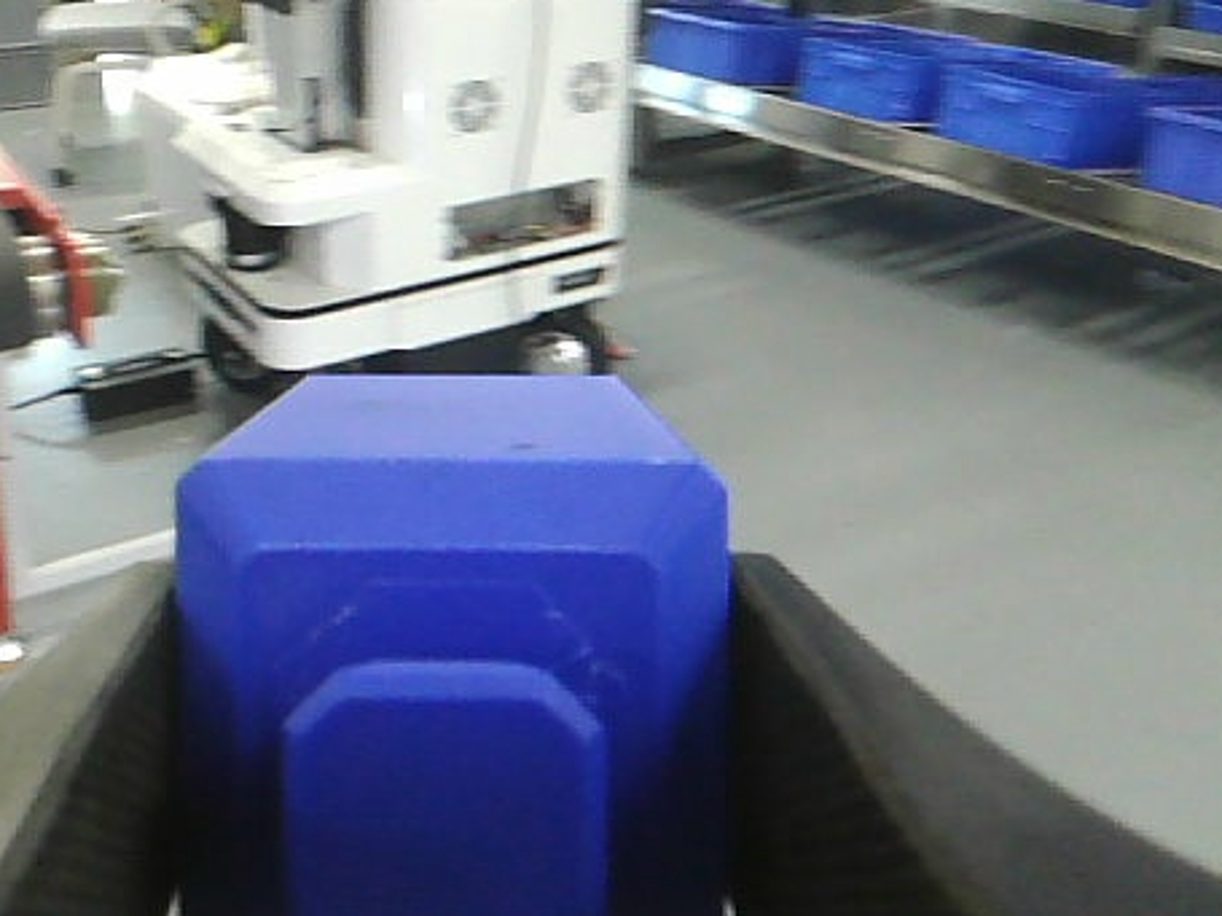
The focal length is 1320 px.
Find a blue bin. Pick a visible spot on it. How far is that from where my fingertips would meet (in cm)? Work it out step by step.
Where the fingertips would meet: pixel (446, 655), depth ≈ 12.0 cm
Blue bin: pixel (455, 597), depth ≈ 9.9 cm
Ahead = object depth − fingertip depth = 9.9 − 12.0 = -2.1 cm
Right of the fingertips ≈ 0.1 cm
Down from the fingertips ≈ -1.0 cm
Distance = √(ahead² + right² + down²) = √((-2.1)² + 0.1² + (-1.0)²) = 2.3 cm
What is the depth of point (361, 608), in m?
0.100
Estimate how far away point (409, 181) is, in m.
2.164
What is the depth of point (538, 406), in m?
0.128
